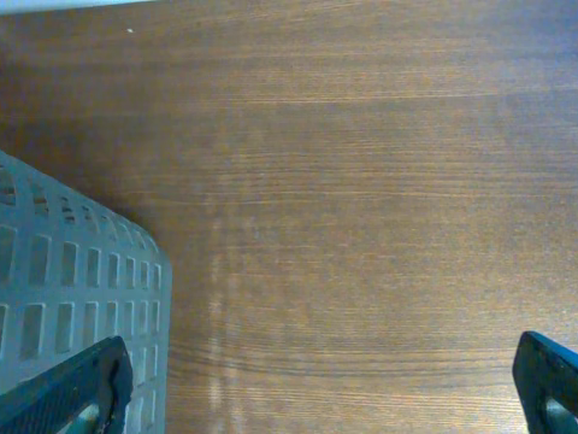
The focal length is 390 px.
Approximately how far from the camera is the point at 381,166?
1.273ft

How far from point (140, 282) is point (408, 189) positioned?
0.26 meters

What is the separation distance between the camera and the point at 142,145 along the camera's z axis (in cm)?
45.3

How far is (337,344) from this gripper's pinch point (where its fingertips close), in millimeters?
283

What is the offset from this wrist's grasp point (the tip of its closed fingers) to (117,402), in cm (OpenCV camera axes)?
(-4.9, 1.0, 0.2)

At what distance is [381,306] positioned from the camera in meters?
0.36

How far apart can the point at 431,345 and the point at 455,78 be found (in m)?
0.27

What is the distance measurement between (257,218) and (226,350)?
0.13 metres

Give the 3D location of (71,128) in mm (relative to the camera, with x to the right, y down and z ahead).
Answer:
(-252, -103, 478)

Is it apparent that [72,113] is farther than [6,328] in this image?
Yes

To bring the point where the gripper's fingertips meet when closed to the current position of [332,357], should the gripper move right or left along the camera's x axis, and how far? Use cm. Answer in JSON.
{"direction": "right", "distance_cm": 3.3}

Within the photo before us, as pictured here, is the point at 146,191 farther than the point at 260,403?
Yes

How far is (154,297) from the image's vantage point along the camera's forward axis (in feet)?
1.20

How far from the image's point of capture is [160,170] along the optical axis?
1.446 ft

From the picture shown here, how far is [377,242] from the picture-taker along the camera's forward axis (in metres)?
0.37

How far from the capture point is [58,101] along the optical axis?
19.29 inches

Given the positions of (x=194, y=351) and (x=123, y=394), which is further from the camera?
(x=194, y=351)

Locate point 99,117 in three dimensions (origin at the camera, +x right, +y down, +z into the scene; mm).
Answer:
(-219, -115, 473)

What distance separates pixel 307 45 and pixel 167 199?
0.23 m

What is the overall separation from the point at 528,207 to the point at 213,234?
12.19 inches

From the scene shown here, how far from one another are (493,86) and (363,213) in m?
0.19

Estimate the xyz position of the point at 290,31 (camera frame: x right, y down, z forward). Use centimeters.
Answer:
(0.3, -20.9, 44.2)

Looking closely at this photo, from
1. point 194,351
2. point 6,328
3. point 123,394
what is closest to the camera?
point 123,394

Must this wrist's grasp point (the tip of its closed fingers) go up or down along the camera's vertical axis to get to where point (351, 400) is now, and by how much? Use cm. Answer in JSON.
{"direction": "down", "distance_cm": 13.2}

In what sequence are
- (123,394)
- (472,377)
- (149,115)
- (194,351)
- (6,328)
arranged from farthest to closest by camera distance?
(149,115) > (194,351) > (472,377) > (6,328) > (123,394)

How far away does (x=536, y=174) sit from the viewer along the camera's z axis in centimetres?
35.3

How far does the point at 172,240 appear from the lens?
1.378 feet
